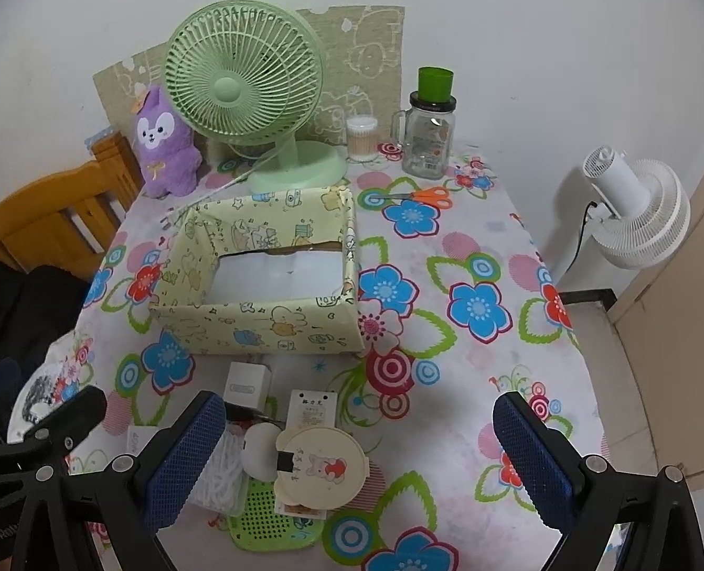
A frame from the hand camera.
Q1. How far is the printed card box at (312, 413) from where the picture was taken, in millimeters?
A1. 276 millimetres

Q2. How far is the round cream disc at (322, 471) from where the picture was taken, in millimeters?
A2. 229 millimetres

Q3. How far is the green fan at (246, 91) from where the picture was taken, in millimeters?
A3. 311 millimetres

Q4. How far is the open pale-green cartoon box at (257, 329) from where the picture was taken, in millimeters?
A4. 280 millimetres

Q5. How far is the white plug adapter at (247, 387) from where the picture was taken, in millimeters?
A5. 290 millimetres

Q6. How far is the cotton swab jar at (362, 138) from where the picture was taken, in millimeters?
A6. 516 millimetres

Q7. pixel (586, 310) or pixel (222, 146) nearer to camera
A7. pixel (222, 146)

